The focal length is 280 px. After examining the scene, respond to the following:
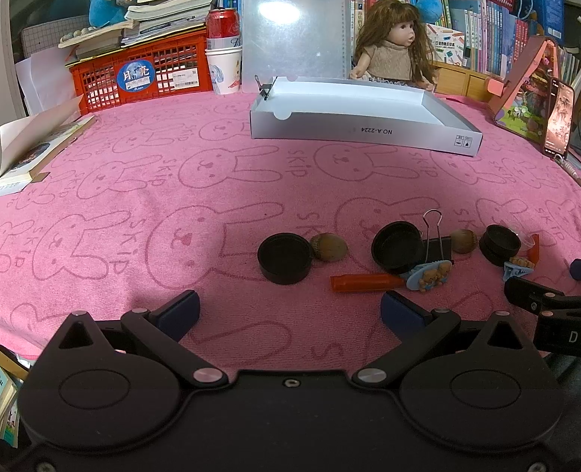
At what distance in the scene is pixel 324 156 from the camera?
0.935ft

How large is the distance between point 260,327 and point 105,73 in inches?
27.26

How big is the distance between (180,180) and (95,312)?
15.0 cm

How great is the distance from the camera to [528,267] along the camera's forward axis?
0.160 m

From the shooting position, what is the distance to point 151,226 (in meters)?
0.205

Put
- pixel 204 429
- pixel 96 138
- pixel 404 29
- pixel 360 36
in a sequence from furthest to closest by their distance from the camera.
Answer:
1. pixel 360 36
2. pixel 404 29
3. pixel 96 138
4. pixel 204 429

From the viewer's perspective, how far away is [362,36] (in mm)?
452

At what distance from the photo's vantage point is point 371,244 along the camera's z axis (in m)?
0.178

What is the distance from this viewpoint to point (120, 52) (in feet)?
1.450

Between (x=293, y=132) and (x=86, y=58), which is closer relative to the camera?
(x=293, y=132)

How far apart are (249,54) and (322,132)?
12.46 inches

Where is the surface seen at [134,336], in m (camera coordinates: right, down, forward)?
(-0.049, 0.032, 0.075)

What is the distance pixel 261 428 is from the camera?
0.045m

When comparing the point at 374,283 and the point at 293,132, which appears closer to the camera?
the point at 374,283

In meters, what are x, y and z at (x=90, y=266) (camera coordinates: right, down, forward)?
(-0.152, 0.025, 0.172)

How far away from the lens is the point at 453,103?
1.735 feet

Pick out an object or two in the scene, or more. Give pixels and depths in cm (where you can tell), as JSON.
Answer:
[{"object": "binder clip", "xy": [436, 240], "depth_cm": 17.3}, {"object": "walnut", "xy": [329, 246], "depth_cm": 17.4}, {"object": "red basket", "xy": [144, 79], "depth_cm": 50.4}, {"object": "bear hair clip", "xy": [430, 275], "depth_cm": 15.6}, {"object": "orange tube", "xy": [365, 282], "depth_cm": 15.9}, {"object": "white open box", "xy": [363, 111]}]

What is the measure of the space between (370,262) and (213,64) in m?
0.491
